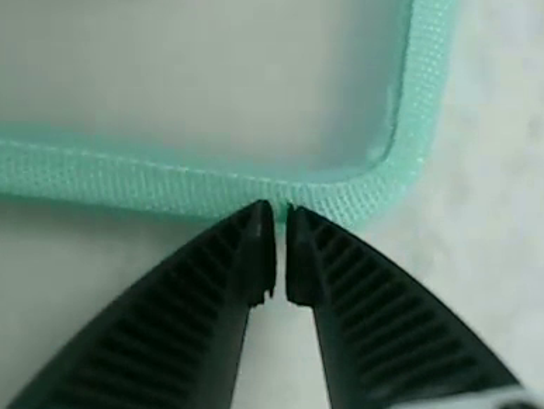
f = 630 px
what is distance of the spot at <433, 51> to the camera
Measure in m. 0.158 m
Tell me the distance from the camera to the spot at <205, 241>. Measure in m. 0.125 m
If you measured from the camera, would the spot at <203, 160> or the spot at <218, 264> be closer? the spot at <218, 264>
